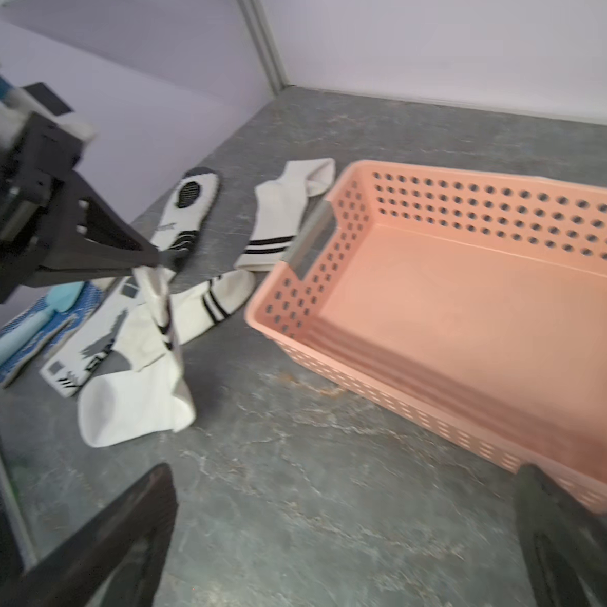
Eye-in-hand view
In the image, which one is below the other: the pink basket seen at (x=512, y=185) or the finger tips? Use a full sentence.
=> In the image, the finger tips are below the pink basket seen at (x=512, y=185).
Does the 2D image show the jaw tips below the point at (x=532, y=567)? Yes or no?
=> No.
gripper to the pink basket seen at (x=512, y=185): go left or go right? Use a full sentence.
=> To center on the pink basket seen at (x=512, y=185), the arm must translate right.
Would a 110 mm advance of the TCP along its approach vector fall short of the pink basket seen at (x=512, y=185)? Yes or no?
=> yes
